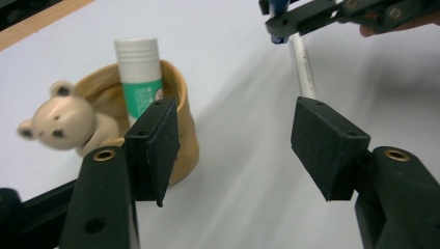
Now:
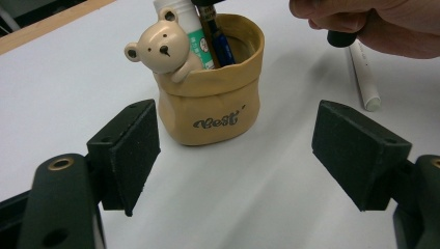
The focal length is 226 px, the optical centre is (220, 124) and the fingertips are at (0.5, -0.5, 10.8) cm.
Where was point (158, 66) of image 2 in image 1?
[59, 146]
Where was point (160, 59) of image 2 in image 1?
[57, 141]
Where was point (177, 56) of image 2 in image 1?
[78, 135]
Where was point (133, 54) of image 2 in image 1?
[28, 134]
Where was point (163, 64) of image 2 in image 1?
[63, 145]
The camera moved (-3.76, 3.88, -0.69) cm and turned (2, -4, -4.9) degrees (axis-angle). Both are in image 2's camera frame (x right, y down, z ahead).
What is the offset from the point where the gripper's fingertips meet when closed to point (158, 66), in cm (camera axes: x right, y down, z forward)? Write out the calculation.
Match in image 1: (59, 146)
Lens distortion: small
Without the rotation = (59, 146) rotated by (-2, 4, 4.9) degrees = (80, 140)
Parallax in x = 80 - 158 = -78 px
Pixels from centre = 80 - 220 = -140 px
Depth = (focal length * move right - pixels from centre * move ahead) / parallax = (226 * (-3.76) - (-140) * (-0.69)) / (-78) = (-849.76 - 96.6) / (-78) = -946.36 / (-78) = 12.1 cm
Right of the camera = (x - centre x) * depth / focal length = (158 - 220) * 12.1 / 226 = -3.3 cm
Down from the camera = (y - centre y) * depth / focal length = (66 - 124) * 12.1 / 226 = -3.1 cm
Offset = (right, down, depth) - fingertips = (-3.3, -3.1, 12.1) - (0.5, -0.5, 10.8) = (-3.8, -2.6, 1.3) cm
Is that point where the fingertips would close? no
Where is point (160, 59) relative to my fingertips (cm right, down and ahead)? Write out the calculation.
Match in image 1: (57, 141)
Lens distortion: small
Without the rotation = (57, 141) rotated by (-2, 4, 4.9) degrees = (78, 135)
Parallax in x = 78 - 160 = -82 px
Pixels from centre = 78 - 220 = -142 px
Depth = (focal length * move right - pixels from centre * move ahead) / parallax = (226 * (-3.76) - (-142) * (-0.69)) / (-82) = (-849.76 - 97.98) / (-82) = -947.74 / (-82) = 11.6 cm
Right of the camera = (x - centre x) * depth / focal length = (160 - 220) * 11.6 / 226 = -3.1 cm
Down from the camera = (y - centre y) * depth / focal length = (59 - 124) * 11.6 / 226 = -3.3 cm
Offset = (right, down, depth) - fingertips = (-3.1, -3.3, 11.6) - (0.5, -0.5, 10.8) = (-3.6, -2.8, 0.8) cm
Is that point where the fingertips would close? no
